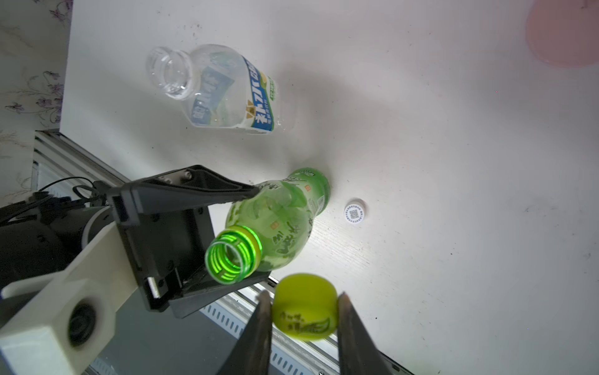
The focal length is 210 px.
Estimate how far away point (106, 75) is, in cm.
41.0
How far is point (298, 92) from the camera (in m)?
0.31
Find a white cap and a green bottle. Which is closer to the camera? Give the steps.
White cap: pixel (354, 212), depth ~ 30.4 cm
Green bottle: pixel (265, 235), depth ~ 13.9 cm
Depths: 13.9 < 30.4
Closer: green bottle
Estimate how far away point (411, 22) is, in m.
0.26
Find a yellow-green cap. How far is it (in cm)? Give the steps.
Position in the image: (304, 303)
Edge pixels: (272, 307), (337, 307)
Size in the image = 337 - 272 = 65 px
True size ~ 2.6 cm
Distance from the camera = focal length * true size / size in the image = 210 * 2.6 / 65 = 8.4 cm
